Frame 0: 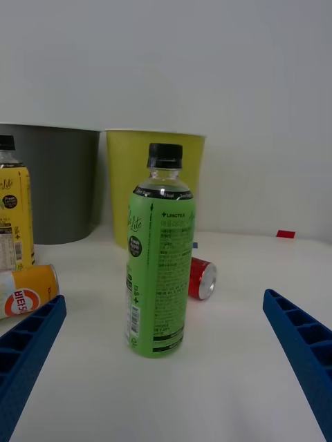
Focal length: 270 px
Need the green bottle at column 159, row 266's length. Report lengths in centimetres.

Roughly 20.5 cm at its longest.

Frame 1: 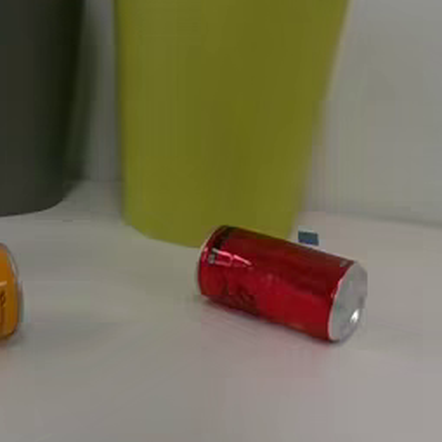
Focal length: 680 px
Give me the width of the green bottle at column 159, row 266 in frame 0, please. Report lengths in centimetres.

Roughly 5.9 cm.

